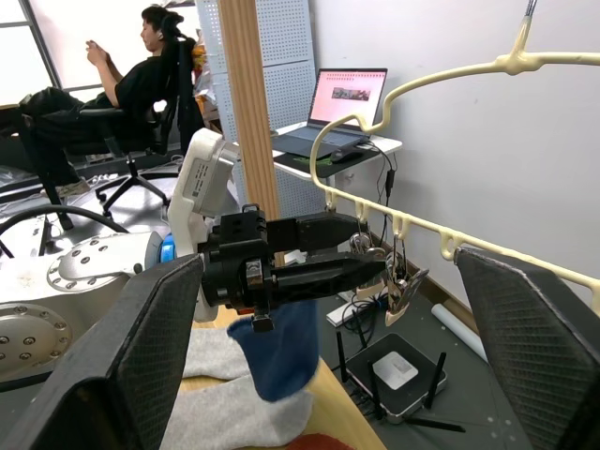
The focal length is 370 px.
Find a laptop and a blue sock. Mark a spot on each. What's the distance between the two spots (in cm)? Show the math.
Laptop: pixel (342, 104), depth ≈ 141.1 cm
Blue sock: pixel (282, 352), depth ≈ 30.9 cm
Offset across the image ≈ 59.6 cm
Depth offset = 141.1 - 30.9 = 110.2 cm
Total distance = √(offset across the image² + depth offset²) = √(59.6² + 110.2²) = 125.3 cm
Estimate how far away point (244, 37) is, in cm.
46.3
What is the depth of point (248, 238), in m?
0.215
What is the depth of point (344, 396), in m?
0.391
